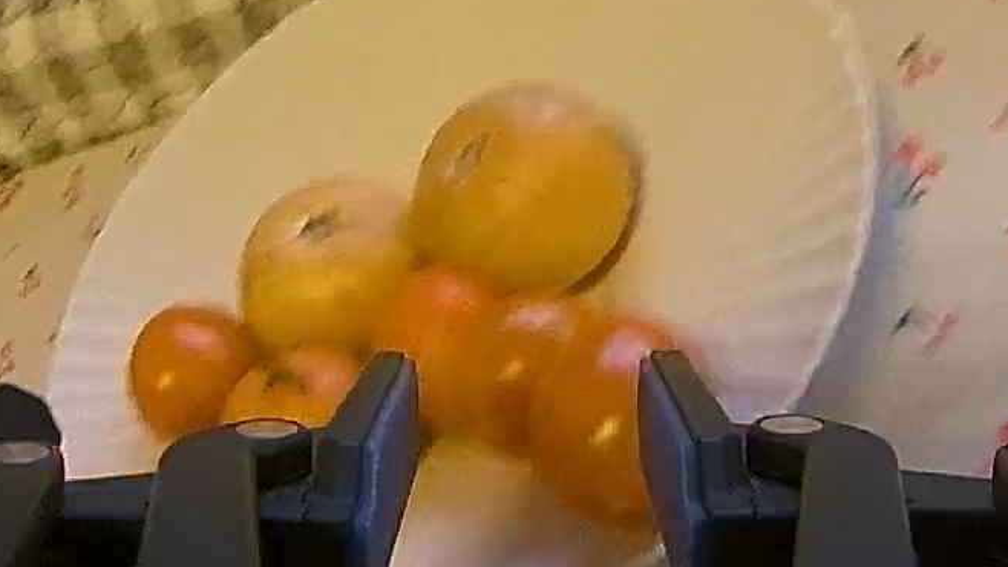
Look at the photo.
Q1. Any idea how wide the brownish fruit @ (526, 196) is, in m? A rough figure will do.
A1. roughly 0.05 m

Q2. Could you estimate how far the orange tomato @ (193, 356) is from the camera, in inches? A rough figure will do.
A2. Close to 10 in.

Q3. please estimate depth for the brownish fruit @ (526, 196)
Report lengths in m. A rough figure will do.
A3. Its depth is about 0.24 m.

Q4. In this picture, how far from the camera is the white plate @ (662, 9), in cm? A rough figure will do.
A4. About 28 cm from the camera.

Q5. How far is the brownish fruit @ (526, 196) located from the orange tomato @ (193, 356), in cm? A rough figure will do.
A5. Estimated: 8 cm.

